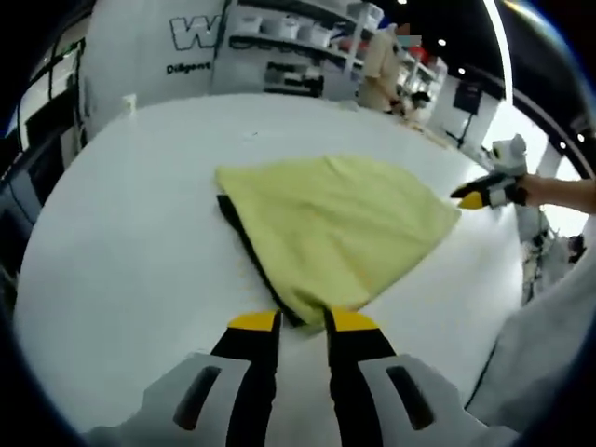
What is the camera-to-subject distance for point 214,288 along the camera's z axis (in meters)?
0.144

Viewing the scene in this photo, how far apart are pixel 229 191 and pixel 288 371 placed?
0.192m

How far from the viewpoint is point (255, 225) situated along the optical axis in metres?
0.186

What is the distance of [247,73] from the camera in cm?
140.5

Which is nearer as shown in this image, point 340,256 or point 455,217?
point 340,256

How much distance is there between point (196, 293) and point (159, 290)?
3.6cm

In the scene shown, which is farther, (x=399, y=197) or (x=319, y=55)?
(x=319, y=55)

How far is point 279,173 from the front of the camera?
0.268 m

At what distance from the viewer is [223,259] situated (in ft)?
0.540

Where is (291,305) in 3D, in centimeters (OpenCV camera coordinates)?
(-0.8, 6.0, 13.8)

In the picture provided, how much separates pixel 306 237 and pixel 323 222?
0.112 ft

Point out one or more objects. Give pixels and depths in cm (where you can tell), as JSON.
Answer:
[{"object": "white counter", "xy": [122, 252]}, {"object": "dark template", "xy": [229, 212], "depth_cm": 19.7}]

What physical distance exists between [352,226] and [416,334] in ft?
0.452

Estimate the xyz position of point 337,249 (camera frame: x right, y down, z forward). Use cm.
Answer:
(3.4, 2.5, 19.2)

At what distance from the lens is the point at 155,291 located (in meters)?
0.124

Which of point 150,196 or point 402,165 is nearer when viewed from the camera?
point 150,196

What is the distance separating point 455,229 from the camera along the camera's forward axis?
28.4cm

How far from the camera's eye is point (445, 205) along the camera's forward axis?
1.102 ft
